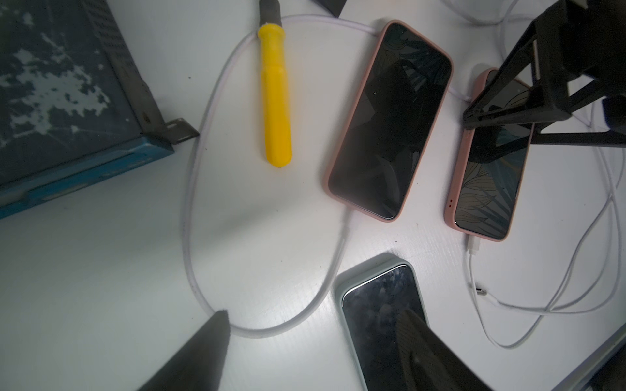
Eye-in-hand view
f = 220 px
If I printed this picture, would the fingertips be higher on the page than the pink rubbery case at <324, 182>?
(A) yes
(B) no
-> B
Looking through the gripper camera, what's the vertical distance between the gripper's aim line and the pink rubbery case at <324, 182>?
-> 0.6in up
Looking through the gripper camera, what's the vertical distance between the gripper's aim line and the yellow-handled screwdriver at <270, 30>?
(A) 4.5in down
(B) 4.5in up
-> B
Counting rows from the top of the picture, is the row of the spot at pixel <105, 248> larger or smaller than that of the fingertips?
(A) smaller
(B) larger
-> A
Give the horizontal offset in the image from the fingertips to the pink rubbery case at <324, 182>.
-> 0.4in right
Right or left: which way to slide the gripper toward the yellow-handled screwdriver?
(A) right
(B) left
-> B
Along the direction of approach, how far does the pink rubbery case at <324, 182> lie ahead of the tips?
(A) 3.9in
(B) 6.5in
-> A
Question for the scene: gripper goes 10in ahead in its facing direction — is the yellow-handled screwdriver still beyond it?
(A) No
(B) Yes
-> A
